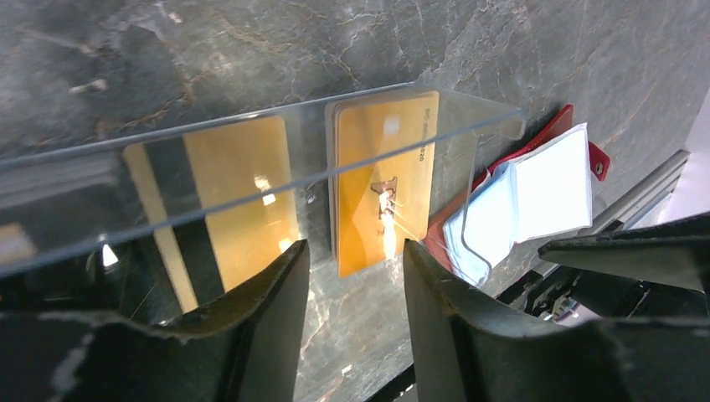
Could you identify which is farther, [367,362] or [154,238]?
[367,362]

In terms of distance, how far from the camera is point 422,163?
0.619ft

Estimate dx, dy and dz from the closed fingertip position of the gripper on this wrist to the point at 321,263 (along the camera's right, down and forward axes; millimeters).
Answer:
(-20, 16, 53)

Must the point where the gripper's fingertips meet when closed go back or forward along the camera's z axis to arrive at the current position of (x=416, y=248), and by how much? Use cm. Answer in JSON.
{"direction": "back", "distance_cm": 2.0}

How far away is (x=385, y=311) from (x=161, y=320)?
15.0 centimetres

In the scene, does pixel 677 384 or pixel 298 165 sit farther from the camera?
pixel 298 165

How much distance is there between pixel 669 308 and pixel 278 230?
1.389 feet

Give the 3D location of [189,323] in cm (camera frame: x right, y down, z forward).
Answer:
(-3.2, 2.3, 6.8)

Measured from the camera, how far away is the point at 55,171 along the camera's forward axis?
0.11 metres

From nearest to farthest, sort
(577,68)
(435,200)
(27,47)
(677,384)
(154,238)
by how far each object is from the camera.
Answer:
(677,384) < (27,47) < (154,238) < (435,200) < (577,68)

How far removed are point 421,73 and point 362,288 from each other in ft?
0.44

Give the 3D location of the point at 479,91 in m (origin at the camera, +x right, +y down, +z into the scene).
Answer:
(0.071, -0.066, 0.216)

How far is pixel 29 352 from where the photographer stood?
0.103 ft

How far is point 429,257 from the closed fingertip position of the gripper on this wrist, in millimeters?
38

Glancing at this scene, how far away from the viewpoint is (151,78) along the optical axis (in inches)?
4.69

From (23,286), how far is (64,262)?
0.53 inches

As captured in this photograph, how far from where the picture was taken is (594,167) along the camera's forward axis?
0.938 feet

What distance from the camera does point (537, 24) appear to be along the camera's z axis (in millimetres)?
220

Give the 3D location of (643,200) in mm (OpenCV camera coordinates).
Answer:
(419, -3, 533)

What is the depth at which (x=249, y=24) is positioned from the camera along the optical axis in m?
0.13

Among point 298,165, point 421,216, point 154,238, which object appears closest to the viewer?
point 154,238

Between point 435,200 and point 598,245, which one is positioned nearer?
point 598,245

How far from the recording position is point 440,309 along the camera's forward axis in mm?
79

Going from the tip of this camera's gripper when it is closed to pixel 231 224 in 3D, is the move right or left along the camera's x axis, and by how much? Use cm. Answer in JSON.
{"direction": "left", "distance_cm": 5.4}

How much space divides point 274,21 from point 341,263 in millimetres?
113

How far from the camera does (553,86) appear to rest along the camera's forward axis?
0.26 m

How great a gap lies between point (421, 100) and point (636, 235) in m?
0.11
